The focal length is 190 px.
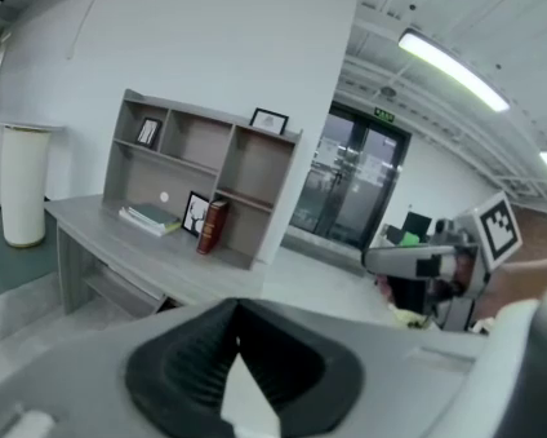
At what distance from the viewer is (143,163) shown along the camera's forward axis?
0.881 m

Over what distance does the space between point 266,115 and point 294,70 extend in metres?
0.264

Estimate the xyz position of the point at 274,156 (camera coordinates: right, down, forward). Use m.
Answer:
(0.008, -0.276, 0.850)

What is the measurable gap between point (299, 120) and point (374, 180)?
10.404 ft

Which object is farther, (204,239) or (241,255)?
(241,255)

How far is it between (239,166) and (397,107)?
10.385ft

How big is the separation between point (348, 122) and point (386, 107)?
0.709m

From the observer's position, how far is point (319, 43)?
2.367 ft

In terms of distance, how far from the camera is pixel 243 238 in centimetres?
95.2

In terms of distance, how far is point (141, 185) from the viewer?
910 mm

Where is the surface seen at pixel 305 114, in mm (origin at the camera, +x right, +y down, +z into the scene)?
(155, -459, 810)

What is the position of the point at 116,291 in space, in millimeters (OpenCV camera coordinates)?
(-853, 434, 842)

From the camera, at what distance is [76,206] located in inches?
24.88

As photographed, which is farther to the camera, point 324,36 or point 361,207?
point 361,207

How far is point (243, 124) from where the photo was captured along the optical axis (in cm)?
69.9

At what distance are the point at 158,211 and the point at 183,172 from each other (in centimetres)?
25.0

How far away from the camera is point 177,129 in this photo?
0.793 m

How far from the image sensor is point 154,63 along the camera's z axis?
29.37 inches

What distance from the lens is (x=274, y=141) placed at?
2.732ft

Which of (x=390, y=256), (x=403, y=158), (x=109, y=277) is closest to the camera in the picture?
(x=390, y=256)

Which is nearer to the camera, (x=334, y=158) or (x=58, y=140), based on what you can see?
(x=58, y=140)

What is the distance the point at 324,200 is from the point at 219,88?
10.002ft

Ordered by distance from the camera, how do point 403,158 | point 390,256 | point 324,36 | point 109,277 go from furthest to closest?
point 403,158 > point 109,277 > point 324,36 > point 390,256
